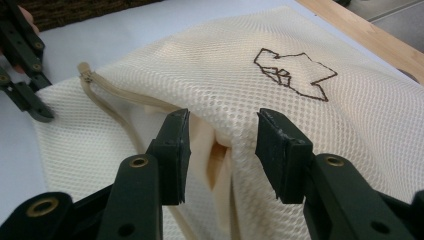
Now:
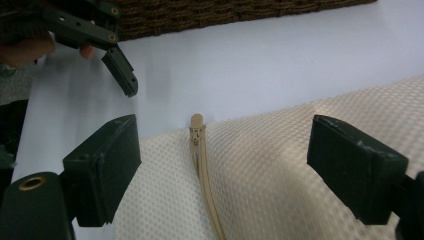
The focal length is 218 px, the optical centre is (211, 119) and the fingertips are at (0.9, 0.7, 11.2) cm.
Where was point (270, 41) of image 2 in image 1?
[155, 17]
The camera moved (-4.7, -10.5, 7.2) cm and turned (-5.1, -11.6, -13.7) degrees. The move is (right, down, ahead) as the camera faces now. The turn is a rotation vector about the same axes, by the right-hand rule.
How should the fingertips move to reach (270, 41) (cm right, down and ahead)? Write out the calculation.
Match in image 1: (155, 17)
Lens distortion: small
Without the rotation = (155, 17) rotated by (5.1, 11.6, 13.7) degrees = (227, -11)
Parallax in y = -11 - 41 = -52 px
Pixels from centre = -11 - 119 = -130 px
Depth = (focal length * move down - pixels from centre * move ahead) / parallax = (218 * (-10.5) - (-130) * 7.2) / (-52) = (-2289 - (-936)) / (-52) = -1353 / (-52) = 26.0 cm
Right of the camera = (x - centre x) * depth / focal length = (270 - 211) * 26.0 / 218 = 7.0 cm
Down from the camera = (y - centre y) * depth / focal length = (41 - 119) * 26.0 / 218 = -9.3 cm
Offset = (right, down, depth) - fingertips = (7.0, -9.3, 26.0) - (0.9, 0.7, 11.2) = (6.1, -10.0, 14.8) cm
Between the fingers? no
